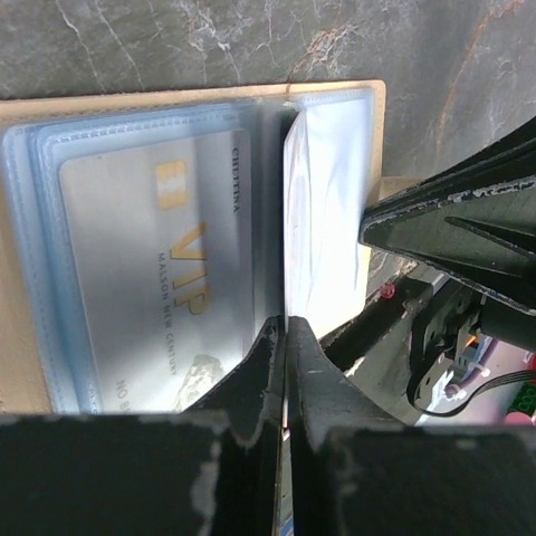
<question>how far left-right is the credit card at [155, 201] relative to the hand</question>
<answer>Left: 34 mm</answer>
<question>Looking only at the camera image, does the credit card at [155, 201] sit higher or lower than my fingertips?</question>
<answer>Higher</answer>
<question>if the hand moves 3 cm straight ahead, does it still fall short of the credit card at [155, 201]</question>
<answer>No</answer>
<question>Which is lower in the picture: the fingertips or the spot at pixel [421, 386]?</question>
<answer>The spot at pixel [421, 386]</answer>
